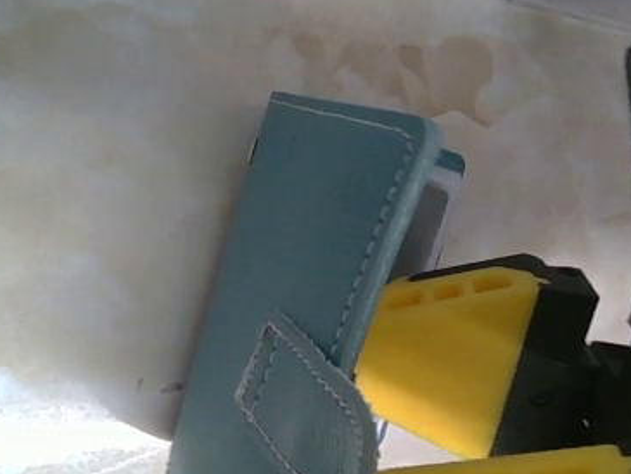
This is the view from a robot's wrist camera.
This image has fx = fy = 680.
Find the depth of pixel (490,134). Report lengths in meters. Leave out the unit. 0.235
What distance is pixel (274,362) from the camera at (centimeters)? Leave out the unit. 13.5
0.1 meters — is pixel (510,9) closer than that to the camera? No.
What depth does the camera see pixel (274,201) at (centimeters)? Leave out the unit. 15.9
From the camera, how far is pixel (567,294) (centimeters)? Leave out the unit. 16.8
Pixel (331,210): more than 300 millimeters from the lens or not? No.
